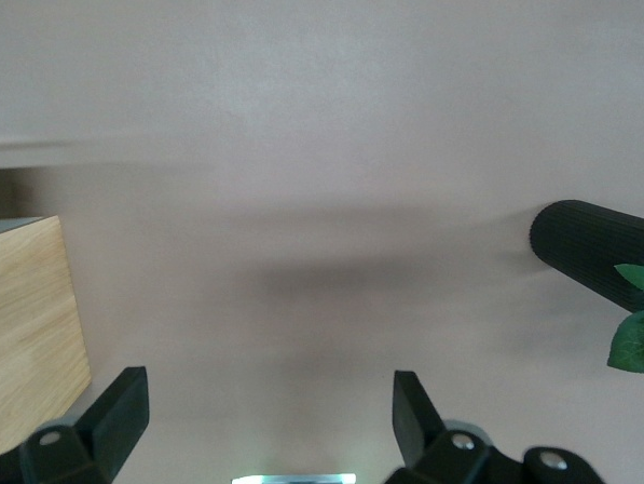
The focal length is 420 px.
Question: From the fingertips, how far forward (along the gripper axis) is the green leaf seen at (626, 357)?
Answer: 0.159m

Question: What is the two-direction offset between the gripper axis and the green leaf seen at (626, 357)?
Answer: 0.273m to the right; 0.064m down

